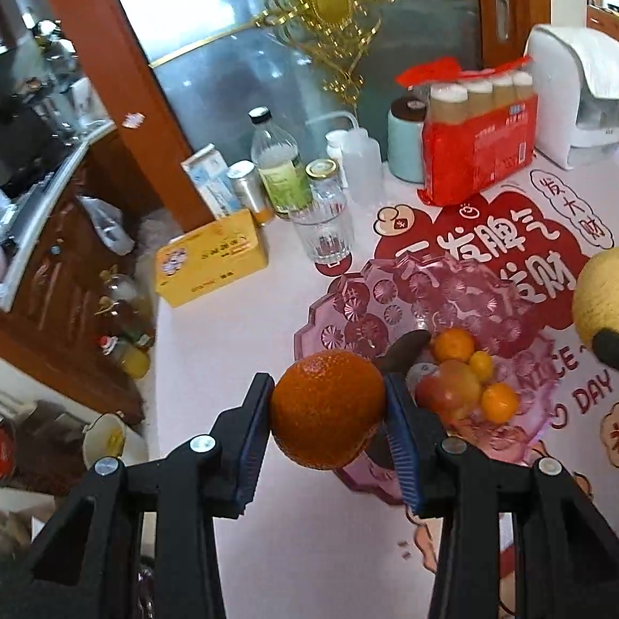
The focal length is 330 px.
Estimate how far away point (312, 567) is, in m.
0.266
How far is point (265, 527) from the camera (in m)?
0.300
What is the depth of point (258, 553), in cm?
28.3
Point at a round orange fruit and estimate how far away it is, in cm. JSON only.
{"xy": [328, 408], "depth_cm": 10.3}
